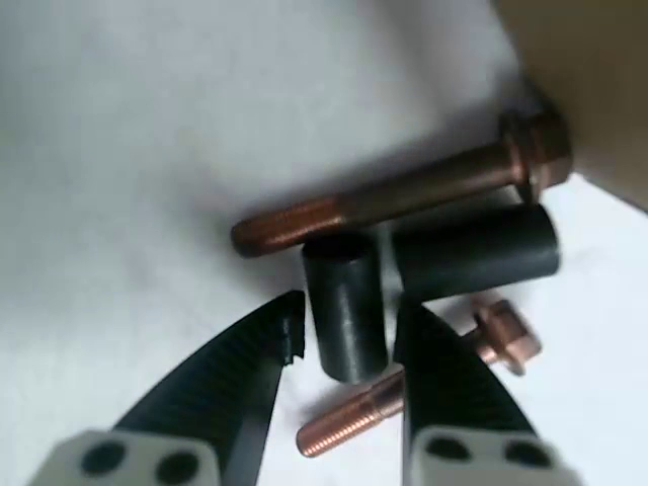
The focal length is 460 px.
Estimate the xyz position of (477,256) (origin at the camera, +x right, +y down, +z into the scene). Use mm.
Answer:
(32, 3, 103)

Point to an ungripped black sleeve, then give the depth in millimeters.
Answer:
[344, 274], 103 millimeters

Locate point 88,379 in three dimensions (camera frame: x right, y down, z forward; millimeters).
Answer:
(-71, 39, 133)

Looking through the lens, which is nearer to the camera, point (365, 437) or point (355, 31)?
point (355, 31)

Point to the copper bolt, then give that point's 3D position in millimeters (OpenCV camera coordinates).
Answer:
(405, 193), at (16, -11, 102)

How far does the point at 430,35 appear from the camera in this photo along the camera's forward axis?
97 millimetres

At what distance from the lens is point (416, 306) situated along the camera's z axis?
0.391 feet

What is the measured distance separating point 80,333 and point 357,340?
0.255 feet

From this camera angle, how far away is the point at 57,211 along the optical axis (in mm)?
112

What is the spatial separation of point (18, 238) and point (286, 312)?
70mm

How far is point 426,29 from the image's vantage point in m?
0.097

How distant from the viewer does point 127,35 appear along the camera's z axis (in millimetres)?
97

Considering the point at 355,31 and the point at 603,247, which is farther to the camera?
the point at 603,247

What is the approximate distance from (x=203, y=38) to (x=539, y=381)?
0.417 ft

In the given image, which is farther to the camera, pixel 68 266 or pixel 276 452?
pixel 276 452

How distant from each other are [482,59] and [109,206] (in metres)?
0.093

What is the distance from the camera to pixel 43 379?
133 millimetres

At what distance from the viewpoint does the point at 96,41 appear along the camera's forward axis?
97mm

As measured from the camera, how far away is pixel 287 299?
0.119 m
